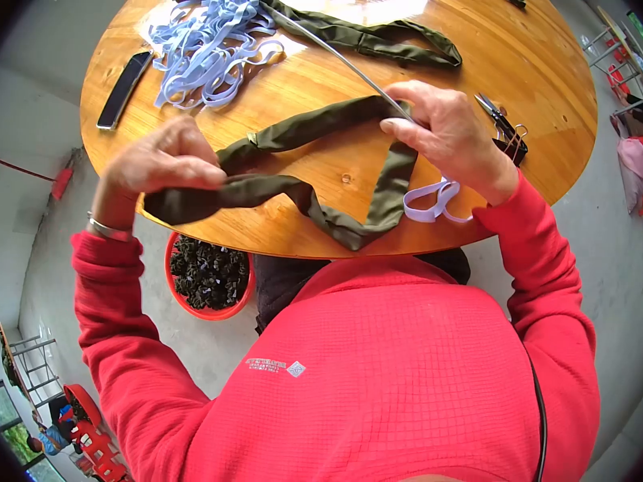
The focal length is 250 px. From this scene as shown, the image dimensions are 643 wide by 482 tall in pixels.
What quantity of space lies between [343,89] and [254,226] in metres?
0.197

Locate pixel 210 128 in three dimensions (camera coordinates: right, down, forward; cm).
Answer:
(-14.6, -14.6, 27.6)

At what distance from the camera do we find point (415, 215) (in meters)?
0.229

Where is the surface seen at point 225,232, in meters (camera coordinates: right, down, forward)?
(-0.112, -0.010, 0.274)

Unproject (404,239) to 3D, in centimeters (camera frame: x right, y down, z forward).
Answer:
(8.8, -0.2, 25.3)

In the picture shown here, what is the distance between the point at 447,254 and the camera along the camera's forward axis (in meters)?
0.470

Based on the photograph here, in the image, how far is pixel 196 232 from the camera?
276 millimetres

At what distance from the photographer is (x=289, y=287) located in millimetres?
456

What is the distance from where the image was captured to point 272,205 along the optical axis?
0.269m

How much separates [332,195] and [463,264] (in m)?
0.378

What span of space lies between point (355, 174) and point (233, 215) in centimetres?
14.5

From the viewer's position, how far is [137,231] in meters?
1.058

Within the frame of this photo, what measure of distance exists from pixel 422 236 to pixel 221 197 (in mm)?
203

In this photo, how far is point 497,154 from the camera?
0.157 m

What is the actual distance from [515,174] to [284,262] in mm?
405

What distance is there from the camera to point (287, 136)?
0.805ft

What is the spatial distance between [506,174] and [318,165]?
192mm

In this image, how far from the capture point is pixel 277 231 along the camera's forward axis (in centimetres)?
26.9
